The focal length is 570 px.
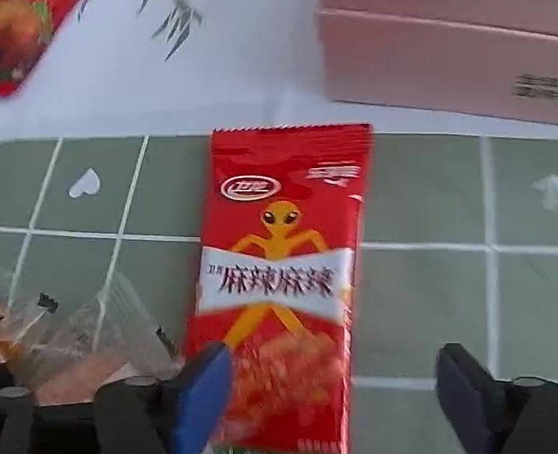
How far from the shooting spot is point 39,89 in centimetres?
28.4

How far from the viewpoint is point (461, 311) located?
191 millimetres

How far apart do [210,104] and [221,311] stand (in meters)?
0.101

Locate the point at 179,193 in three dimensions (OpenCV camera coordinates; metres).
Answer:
(-0.041, -0.014, 0.236)

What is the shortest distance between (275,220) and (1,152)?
6.24 inches

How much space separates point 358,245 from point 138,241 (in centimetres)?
8.9

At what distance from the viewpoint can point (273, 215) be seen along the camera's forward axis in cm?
20.8

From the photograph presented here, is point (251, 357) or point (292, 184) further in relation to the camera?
point (292, 184)

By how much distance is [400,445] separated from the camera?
0.578 feet

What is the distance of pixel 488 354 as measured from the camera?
183 millimetres

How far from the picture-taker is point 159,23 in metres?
0.287

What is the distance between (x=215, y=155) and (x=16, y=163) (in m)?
0.111

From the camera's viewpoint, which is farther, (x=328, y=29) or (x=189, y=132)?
(x=189, y=132)

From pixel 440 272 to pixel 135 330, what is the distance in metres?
0.115

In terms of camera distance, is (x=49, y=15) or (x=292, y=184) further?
(x=49, y=15)

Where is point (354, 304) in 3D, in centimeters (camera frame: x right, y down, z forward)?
(2.6, 2.7, 20.0)

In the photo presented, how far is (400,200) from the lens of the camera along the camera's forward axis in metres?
0.214

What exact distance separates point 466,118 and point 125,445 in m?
0.195

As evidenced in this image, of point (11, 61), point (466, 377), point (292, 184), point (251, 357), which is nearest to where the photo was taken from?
point (466, 377)

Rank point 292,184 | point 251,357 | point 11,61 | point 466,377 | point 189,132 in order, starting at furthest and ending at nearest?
point 11,61, point 189,132, point 292,184, point 251,357, point 466,377

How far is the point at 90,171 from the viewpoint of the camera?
0.252 metres

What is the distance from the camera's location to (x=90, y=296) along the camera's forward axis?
22.3 centimetres

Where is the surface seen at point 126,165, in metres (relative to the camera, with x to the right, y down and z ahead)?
(-0.068, -0.027, 0.248)
